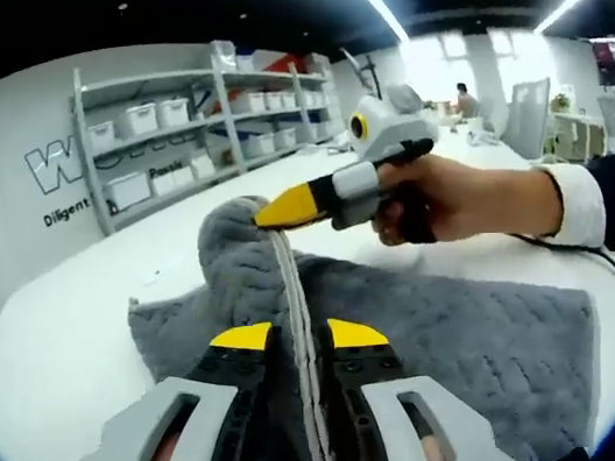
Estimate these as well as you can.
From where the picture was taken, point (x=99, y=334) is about 0.20 m away.
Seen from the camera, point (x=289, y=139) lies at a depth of 3.50 m.
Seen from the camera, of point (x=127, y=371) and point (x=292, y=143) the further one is point (x=292, y=143).
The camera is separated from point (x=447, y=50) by 3.78 m.
